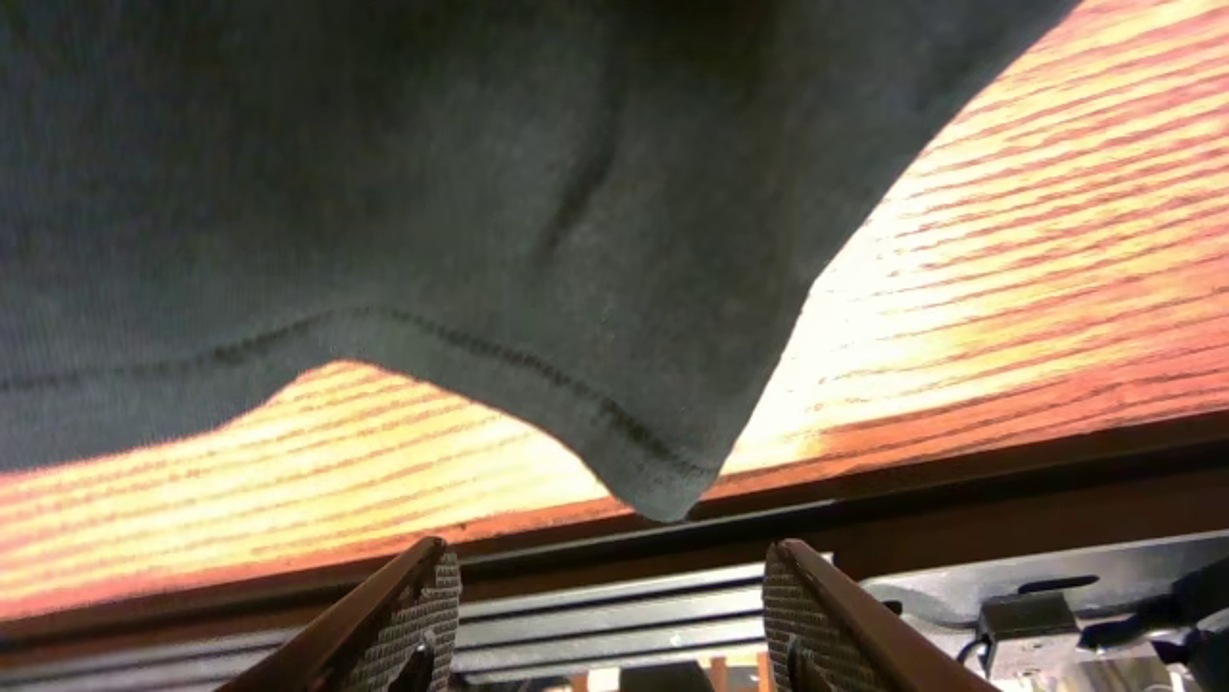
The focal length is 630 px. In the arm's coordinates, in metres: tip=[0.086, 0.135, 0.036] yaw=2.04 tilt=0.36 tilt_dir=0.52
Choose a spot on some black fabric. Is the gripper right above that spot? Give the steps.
Black fabric: at (523, 200)
Going straight down, the gripper lands at: (605, 375)
Gap right in the picture ~ -0.013 m
Gap up in the picture ~ 0.036 m
Picture right, in the arm's axes = (cos(yaw), sin(yaw)) = (cos(2.04), sin(2.04)) = (-0.452, 0.892)
Picture up, in the arm's axes = (-sin(yaw), cos(yaw)) = (-0.892, -0.452)
Move = gap right * picture right + gap up * picture up = -0.013 * (-0.452, 0.892) + 0.036 * (-0.892, -0.452) = (-0.026, -0.028) m
Goal = tip + move = (0.086, 0.135) + (-0.026, -0.028) = (0.060, 0.107) m
Distance to move = sqrt((-0.026)**2 + (-0.028)**2) = 0.038 m
Lined up (within 0.02 m)? 0.038 >= 0.02, so no
